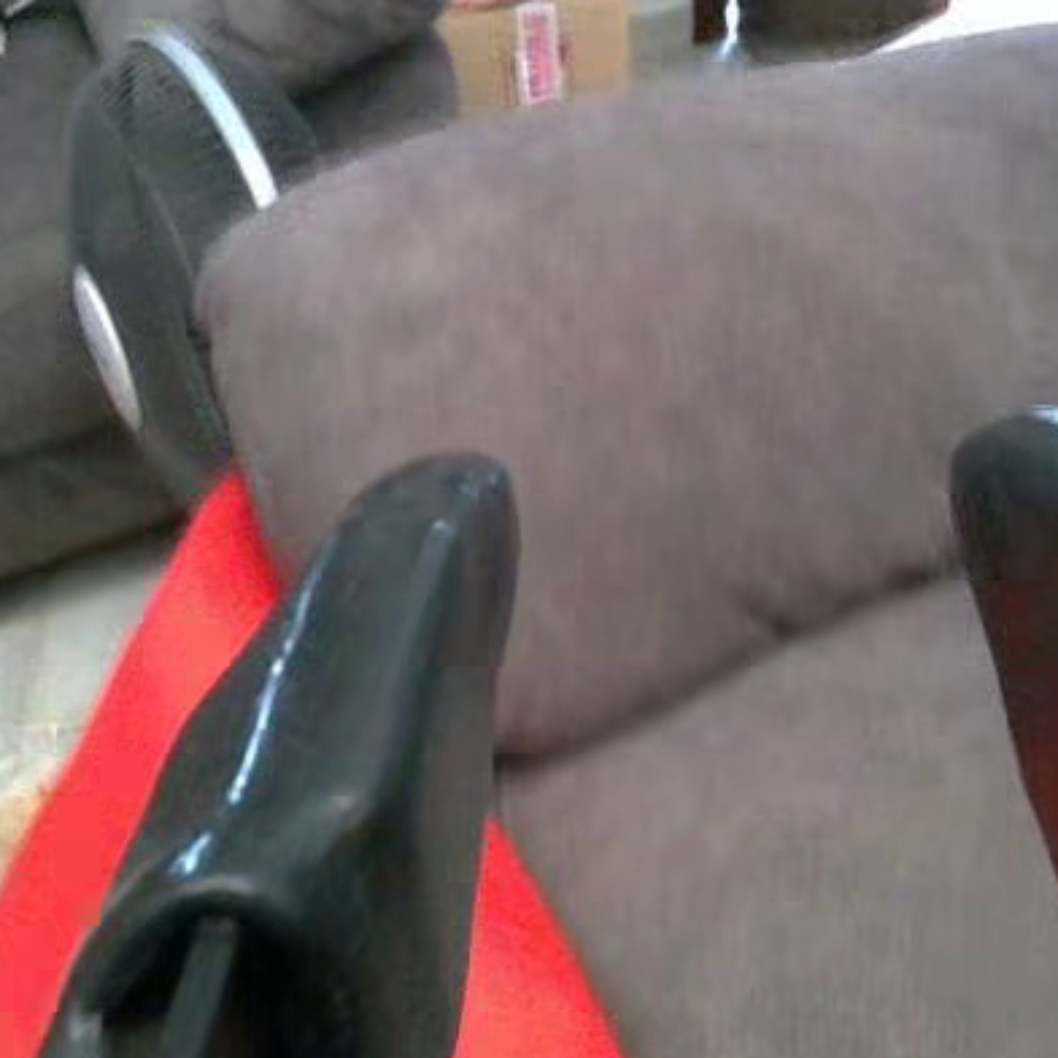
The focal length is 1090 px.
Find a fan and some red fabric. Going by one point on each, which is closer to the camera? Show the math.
Fan: pixel (187, 144), depth ≈ 58.0 cm
Red fabric: pixel (535, 1035), depth ≈ 28.9 cm
Compare the depths: 28.9 < 58.0
Answer: red fabric
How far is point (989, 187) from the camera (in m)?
0.438
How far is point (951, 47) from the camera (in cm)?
51.6
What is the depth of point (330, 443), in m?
0.364
